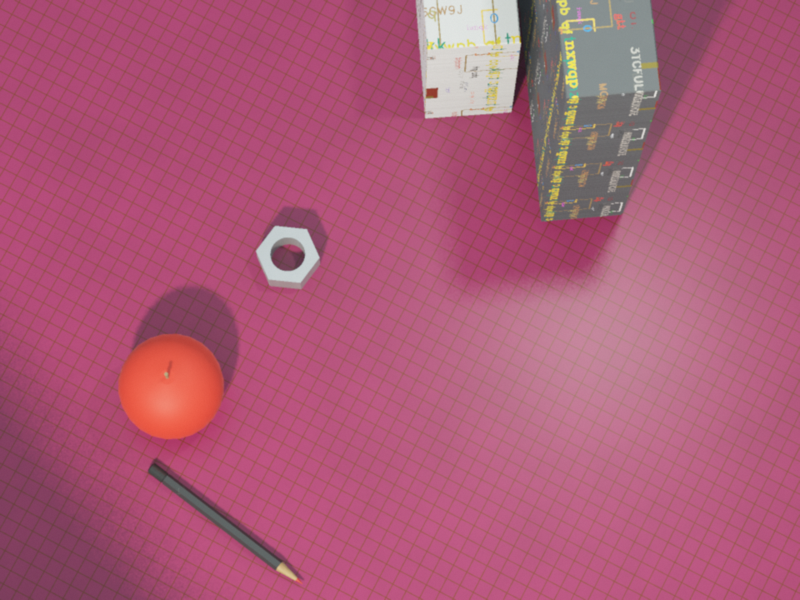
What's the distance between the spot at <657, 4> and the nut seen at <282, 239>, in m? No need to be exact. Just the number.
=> 0.3
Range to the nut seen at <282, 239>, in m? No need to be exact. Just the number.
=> 2.0
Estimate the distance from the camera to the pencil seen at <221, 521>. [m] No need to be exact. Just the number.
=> 1.9
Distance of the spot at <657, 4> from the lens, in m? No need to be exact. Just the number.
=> 2.0
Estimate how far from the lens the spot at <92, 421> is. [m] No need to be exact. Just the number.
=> 1.9
